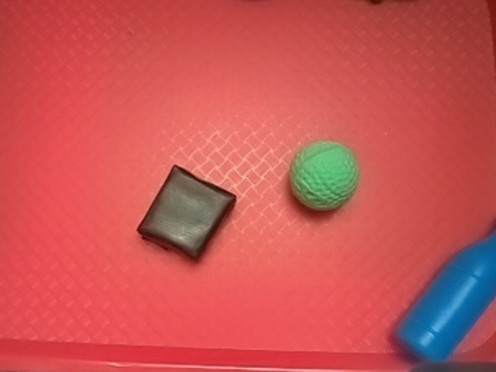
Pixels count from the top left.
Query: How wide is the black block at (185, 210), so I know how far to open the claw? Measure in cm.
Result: about 4.3 cm
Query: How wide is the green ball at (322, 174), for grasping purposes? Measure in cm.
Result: about 4.0 cm
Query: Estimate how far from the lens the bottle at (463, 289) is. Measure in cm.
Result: about 26.7 cm
